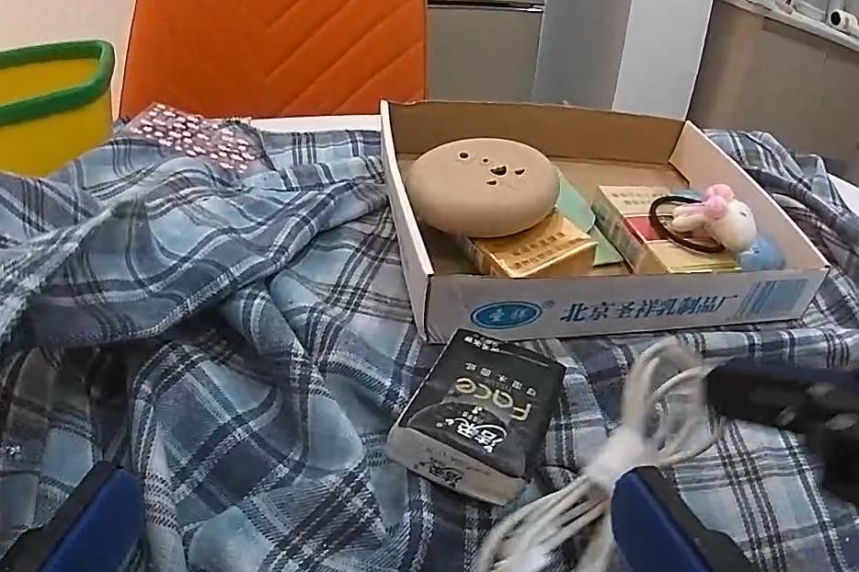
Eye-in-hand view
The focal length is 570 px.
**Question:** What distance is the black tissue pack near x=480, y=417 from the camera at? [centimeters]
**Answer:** 18 cm

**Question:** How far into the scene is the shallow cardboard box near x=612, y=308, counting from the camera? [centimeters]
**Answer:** 24 cm

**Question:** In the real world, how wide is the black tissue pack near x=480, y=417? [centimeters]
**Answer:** 5 cm

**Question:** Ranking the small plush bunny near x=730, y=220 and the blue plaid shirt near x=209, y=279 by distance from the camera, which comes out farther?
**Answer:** the small plush bunny

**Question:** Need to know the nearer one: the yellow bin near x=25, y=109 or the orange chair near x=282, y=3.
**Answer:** the yellow bin

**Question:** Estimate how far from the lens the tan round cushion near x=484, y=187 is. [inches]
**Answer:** 11 in

